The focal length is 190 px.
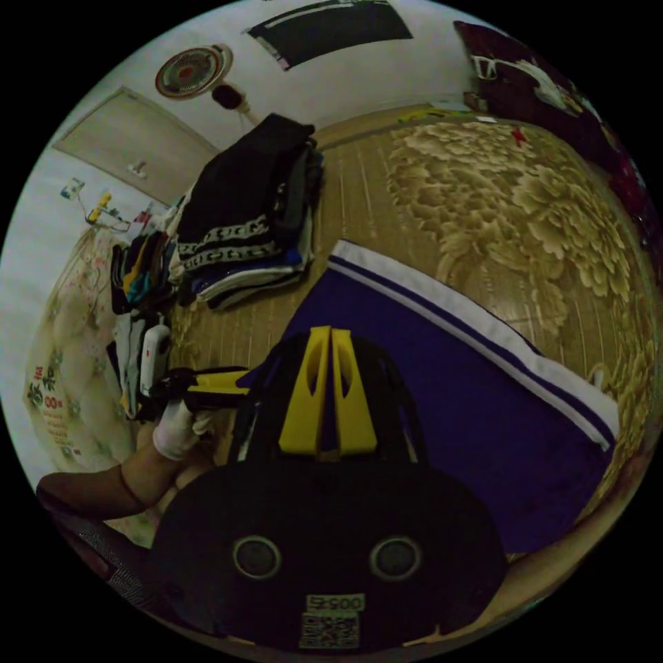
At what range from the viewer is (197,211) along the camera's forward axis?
256 millimetres

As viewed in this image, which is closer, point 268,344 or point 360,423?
point 360,423

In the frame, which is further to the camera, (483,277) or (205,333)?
(205,333)

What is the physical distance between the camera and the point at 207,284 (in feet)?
1.047

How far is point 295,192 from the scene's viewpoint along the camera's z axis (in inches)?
9.40

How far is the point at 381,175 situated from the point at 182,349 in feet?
2.274

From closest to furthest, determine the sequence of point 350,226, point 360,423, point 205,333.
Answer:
point 360,423 → point 350,226 → point 205,333

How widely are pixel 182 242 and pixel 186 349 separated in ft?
1.072

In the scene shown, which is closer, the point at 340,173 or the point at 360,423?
the point at 360,423

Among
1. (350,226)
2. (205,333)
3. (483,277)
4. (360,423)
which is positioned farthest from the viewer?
(205,333)

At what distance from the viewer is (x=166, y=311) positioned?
587mm

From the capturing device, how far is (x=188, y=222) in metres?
0.268

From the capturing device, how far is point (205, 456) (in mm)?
371

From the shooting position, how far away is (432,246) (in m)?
0.241

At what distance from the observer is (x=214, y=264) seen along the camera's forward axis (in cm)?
27.0

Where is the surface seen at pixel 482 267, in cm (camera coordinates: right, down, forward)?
(20.0, -9.3, 20.6)

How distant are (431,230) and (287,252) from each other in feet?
0.712

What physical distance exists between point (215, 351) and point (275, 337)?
19.0 centimetres

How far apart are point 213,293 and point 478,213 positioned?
0.492m

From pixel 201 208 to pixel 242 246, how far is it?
0.487 ft

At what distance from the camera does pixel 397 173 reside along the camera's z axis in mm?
288

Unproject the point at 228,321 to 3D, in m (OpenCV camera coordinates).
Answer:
(-0.240, -0.034, 0.399)

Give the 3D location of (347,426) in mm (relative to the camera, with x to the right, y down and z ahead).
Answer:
(5, 33, 67)
